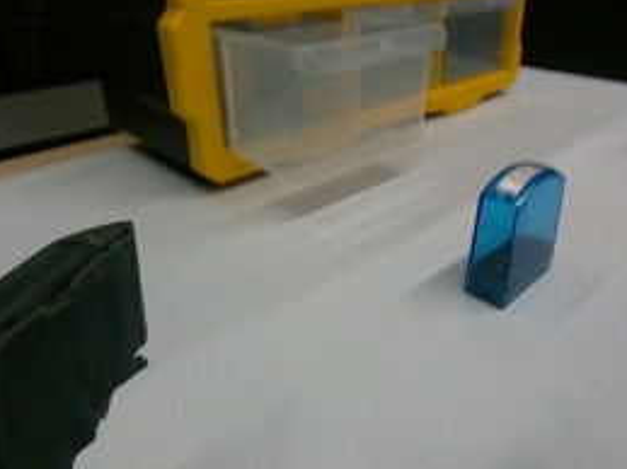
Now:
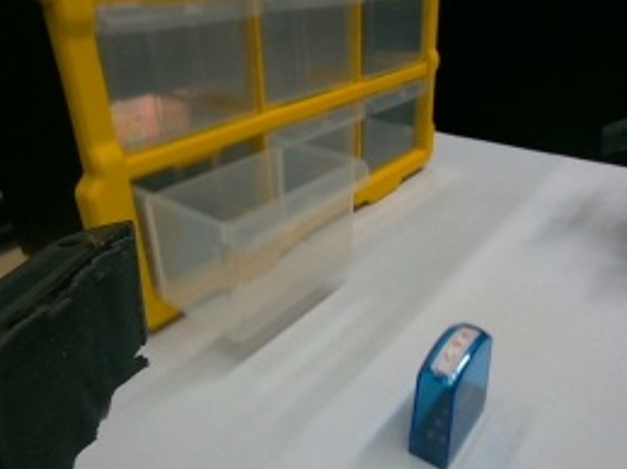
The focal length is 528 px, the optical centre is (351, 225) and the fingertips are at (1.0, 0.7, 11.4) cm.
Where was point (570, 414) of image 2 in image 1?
out of view
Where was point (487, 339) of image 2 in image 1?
[558, 178]
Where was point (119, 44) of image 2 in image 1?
out of view
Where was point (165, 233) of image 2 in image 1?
[240, 77]
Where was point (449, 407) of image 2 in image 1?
[509, 254]
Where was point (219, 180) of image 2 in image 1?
[294, 32]
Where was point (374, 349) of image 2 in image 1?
[437, 217]
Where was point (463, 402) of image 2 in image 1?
[524, 253]
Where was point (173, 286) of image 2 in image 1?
[247, 143]
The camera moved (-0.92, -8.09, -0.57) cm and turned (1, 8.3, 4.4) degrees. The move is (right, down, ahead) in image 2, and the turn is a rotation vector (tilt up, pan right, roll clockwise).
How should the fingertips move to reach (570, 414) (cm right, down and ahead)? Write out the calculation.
In image 1: out of view, so can't triangulate
Depth by eye ≈ 28.8 cm
Right of the camera = (x - centre x) × depth / focal length = (570 - 351) × 28.8 / 528 = 11.9 cm
Down from the camera = (y - centre y) × depth / focal length = (414 - 225) × 28.8 / 528 = 10.3 cm
Offset = (right, down, depth) - fingertips = (11.9, 10.3, 28.8) - (1.0, 0.7, 11.4) = (10.9, 9.6, 17.4) cm
If I closed now, would that point be between the fingertips? no
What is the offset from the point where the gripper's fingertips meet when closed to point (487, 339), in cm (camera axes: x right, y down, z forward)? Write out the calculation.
In image 1: (558, 178)
Lens distortion: small
Without the rotation = (558, 178) rotated by (-1, -8.3, -4.4) degrees = (470, 177)
Disparity in y = 177 - 339 = -162 px
Pixels from centre = 177 - 225 = -48 px
Depth = (focal length × move down - pixels from centre × move ahead) / disparity = (528 × (-8.09) - (-48) × (-0.57)) / (-162) = (-4271.52 - 27.36) / (-162) = -4298.88 / (-162) = 26.5 cm
Right of the camera = (x - centre x) × depth / focal length = (487 - 351) × 26.5 / 528 = 6.8 cm
Down from the camera = (y - centre y) × depth / focal length = (339 - 225) × 26.5 / 528 = 5.7 cm
Offset = (right, down, depth) - fingertips = (6.8, 5.7, 26.5) - (1.0, 0.7, 11.4) = (5.8, 5.0, 15.1) cm
If I closed now, would that point be between the fingertips? no
